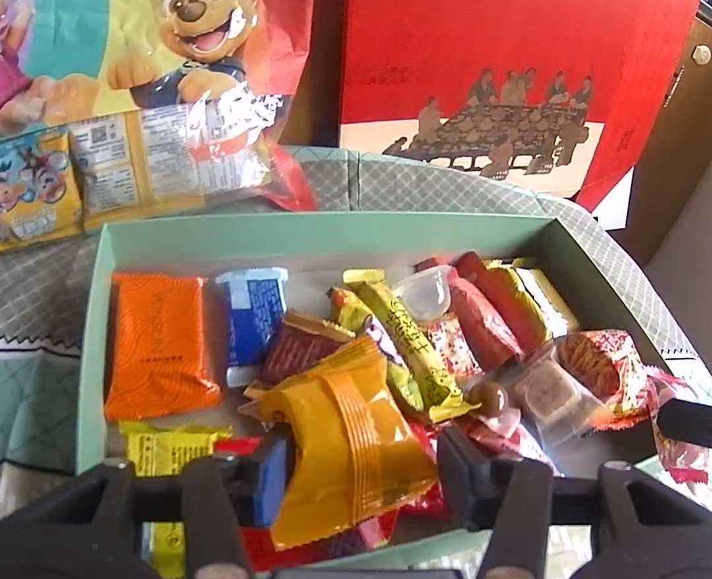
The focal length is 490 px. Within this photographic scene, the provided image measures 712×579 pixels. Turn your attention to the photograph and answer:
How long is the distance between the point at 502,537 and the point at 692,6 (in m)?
0.74

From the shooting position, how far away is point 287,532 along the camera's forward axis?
0.434 ft

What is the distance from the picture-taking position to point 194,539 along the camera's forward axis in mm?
67

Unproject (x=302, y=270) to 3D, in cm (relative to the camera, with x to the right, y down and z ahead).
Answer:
(-4.0, -1.5, 36.6)

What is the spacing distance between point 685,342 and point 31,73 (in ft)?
2.03

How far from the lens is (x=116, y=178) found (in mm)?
340

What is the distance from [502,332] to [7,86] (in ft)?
1.36

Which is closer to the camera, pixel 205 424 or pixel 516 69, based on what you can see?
pixel 205 424

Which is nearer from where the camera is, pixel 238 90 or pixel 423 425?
pixel 423 425

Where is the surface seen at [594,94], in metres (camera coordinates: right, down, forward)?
(0.286, -0.239, 0.509)

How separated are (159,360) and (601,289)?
0.33 meters

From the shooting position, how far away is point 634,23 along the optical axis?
17.51 inches

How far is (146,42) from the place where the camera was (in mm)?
311

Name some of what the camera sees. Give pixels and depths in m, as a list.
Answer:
- red box [498, 39]: 0.433 m
- yellow packet [351, 441]: 0.137 m
- cartoon bag [94, 26]: 0.288 m

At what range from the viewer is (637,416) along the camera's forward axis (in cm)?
29.6

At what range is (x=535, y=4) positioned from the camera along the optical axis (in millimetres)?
410

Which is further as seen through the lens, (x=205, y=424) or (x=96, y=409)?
(x=205, y=424)

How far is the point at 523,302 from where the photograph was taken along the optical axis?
0.37 m
